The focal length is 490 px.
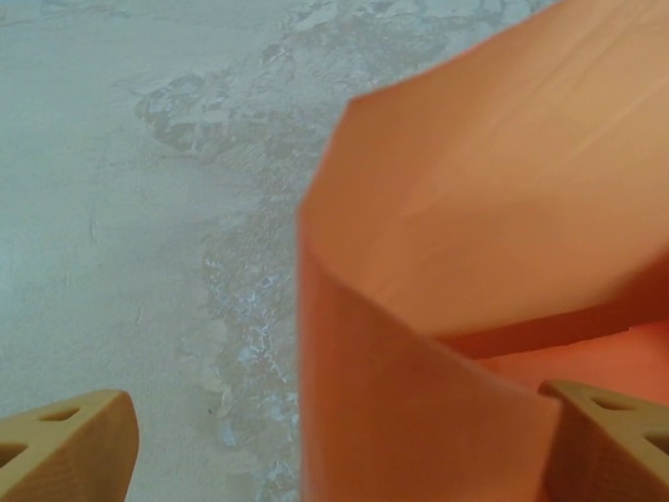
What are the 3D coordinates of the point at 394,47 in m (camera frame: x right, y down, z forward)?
(0.048, -0.164, 0.385)

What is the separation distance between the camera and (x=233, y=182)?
1.001ft

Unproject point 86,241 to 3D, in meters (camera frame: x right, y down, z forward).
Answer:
(-0.143, -0.006, 0.277)

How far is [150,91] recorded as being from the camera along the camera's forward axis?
0.342 m

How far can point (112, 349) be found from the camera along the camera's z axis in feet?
0.807

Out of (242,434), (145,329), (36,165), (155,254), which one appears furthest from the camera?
(36,165)

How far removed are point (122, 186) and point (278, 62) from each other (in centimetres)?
15.3

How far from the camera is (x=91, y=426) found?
0.080 m

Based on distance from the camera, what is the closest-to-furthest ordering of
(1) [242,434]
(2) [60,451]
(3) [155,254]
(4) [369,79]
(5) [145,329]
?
(2) [60,451] → (1) [242,434] → (5) [145,329] → (3) [155,254] → (4) [369,79]

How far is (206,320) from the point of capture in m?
0.257

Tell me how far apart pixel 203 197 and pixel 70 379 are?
0.406 ft

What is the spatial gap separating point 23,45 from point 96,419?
0.389 m

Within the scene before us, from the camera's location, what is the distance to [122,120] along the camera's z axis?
1.069ft

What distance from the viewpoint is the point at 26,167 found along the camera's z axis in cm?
30.1

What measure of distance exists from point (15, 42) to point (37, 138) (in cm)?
11.0

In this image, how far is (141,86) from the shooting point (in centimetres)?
34.4

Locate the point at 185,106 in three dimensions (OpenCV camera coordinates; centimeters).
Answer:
(-10.6, -10.2, 33.6)

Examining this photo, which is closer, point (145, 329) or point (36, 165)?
point (145, 329)

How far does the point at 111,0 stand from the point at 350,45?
0.207 m

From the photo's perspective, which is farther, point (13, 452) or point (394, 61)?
point (394, 61)

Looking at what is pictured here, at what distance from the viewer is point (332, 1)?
1.355 ft

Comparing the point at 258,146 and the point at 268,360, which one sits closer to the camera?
the point at 268,360

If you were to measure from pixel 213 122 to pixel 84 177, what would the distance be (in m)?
0.091
